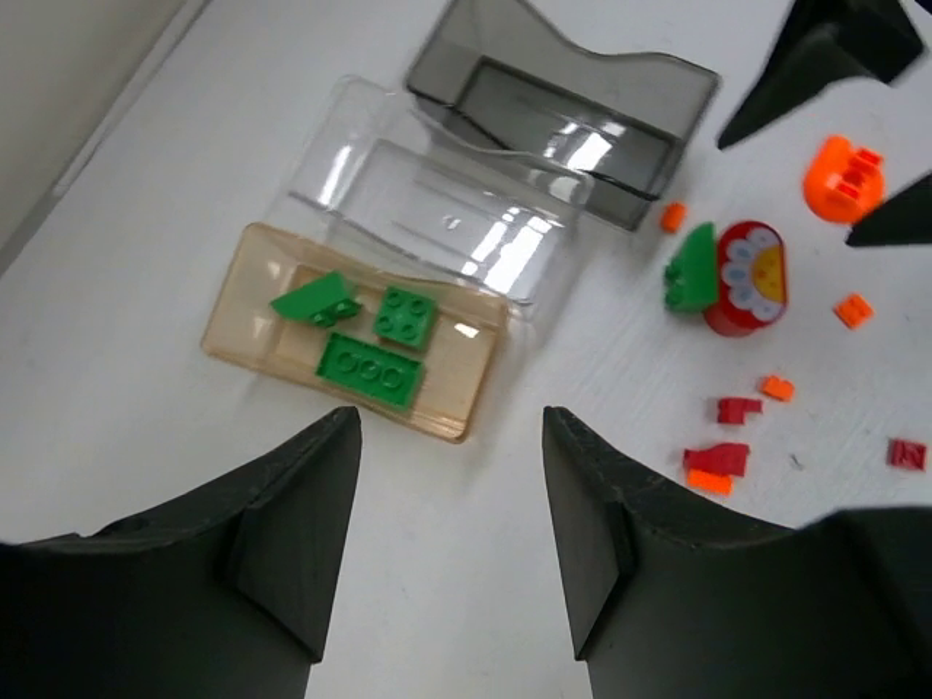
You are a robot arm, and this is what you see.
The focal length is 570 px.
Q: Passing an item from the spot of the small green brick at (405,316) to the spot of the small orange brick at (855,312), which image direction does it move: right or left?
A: right
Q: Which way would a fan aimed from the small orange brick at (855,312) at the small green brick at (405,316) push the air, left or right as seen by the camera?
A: left
